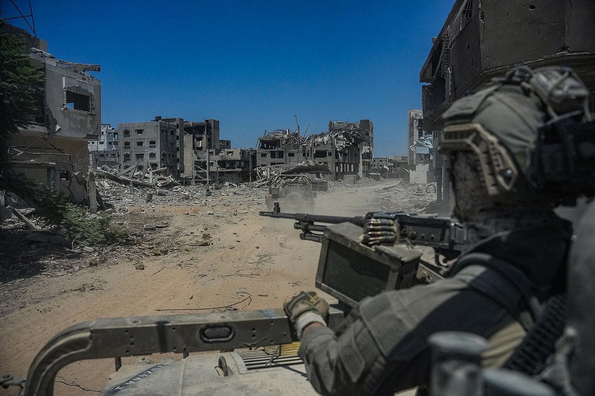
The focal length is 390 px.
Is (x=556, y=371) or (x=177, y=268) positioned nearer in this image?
(x=556, y=371)

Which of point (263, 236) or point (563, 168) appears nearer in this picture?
point (563, 168)

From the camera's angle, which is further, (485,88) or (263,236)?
(263,236)

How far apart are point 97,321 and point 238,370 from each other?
5.22 ft

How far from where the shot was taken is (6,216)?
43.8 feet

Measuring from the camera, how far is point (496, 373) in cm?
82

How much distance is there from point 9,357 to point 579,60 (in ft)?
34.5

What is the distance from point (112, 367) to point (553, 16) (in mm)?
9648

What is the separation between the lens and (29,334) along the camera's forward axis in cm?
605

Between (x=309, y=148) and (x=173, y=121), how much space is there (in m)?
22.0

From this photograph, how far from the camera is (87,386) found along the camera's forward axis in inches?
183

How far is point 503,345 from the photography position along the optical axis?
57.5 inches

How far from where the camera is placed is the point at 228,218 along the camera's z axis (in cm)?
1861

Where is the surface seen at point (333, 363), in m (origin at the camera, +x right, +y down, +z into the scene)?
(0.16, 0.74, 1.76)

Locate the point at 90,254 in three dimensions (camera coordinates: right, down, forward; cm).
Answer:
(-565, 154, 1070)

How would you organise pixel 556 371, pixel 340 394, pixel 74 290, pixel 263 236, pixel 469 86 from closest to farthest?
pixel 556 371 → pixel 340 394 → pixel 74 290 → pixel 469 86 → pixel 263 236

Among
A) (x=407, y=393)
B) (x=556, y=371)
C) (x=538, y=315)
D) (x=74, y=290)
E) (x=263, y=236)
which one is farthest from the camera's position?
(x=263, y=236)

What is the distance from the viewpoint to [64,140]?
2045 cm

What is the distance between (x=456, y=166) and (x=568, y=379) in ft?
3.51

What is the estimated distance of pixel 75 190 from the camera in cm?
1977

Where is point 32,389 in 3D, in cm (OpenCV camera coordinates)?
(-152, 110, 225)

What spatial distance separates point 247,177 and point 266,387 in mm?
49223

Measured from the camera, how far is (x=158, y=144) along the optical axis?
51.0 m
